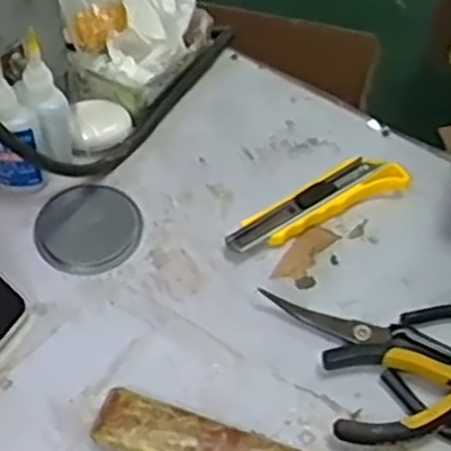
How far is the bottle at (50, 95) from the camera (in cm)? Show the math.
Edges: (23, 45), (72, 159)
True size ≈ 9.4 cm
Size in the image = √((72 - 23)² + (159 - 45)²) = 124 px
Focal length ≈ 810 px
Depth = focal length · true size / size in the image = 810 · 9.4 / 124 = 61.4 cm
